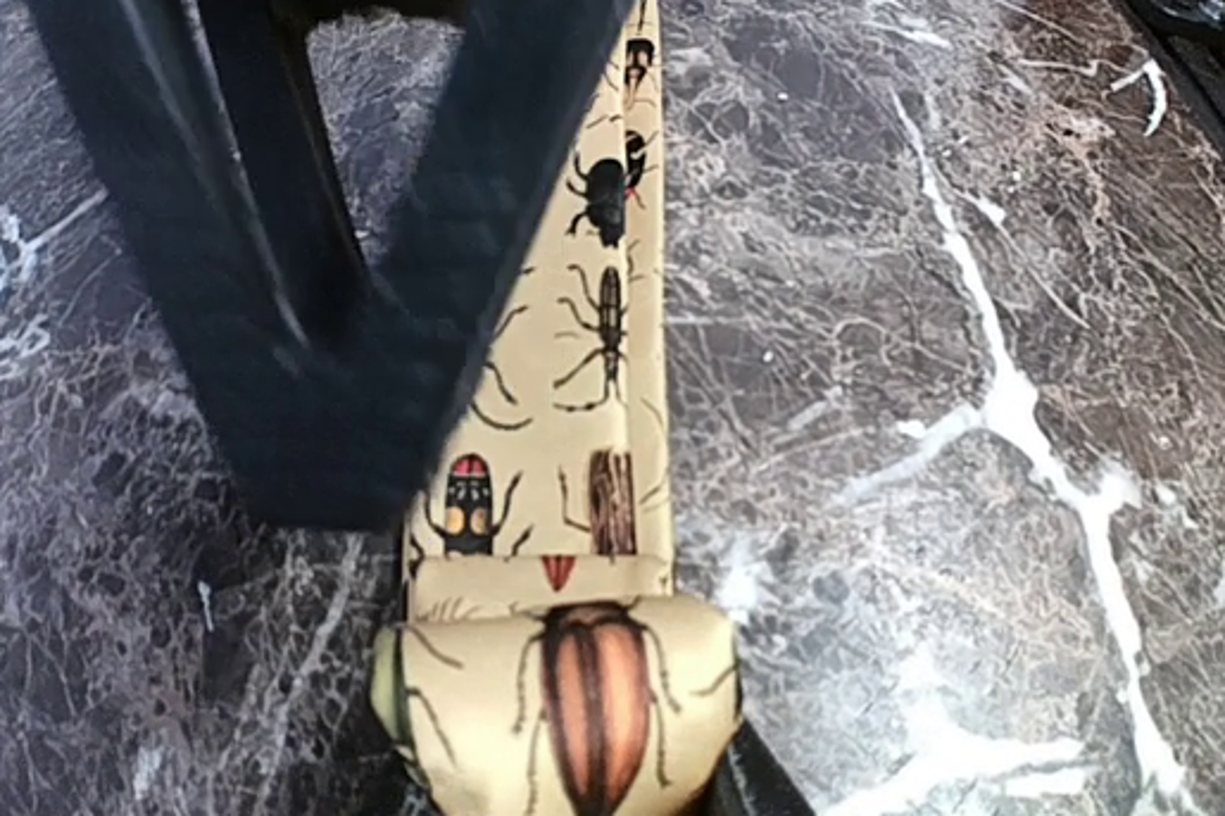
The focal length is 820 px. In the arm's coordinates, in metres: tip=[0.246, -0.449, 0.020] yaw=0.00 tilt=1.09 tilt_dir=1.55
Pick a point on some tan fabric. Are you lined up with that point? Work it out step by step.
Tan fabric: pixel (557, 691)
Spot straight below the gripper: (579, 745)
Error right in the image ≈ -0.002 m
Error up in the image ≈ 0.001 m
Image right, in the arm's axes = (cos(yaw), sin(yaw)) = (cos(0.00), sin(0.00)) = (1.000, 0.000)
Image up, in the arm's axes = (-sin(yaw), cos(yaw)) = (0.000, 1.000)
Move = error right × image right + error up × image up = -0.002 × (1.000, 0.000) + 0.001 × (0.000, 1.000) = (-0.002, 0.001) m
Target = tip + move = (0.246, -0.449) + (-0.002, 0.001) = (0.244, -0.448) m
Distance to move = √((-0.002)² + 0.001²) = 0.002 m
Lined up (within 0.02 m)? 0.002 < 0.02, so yes
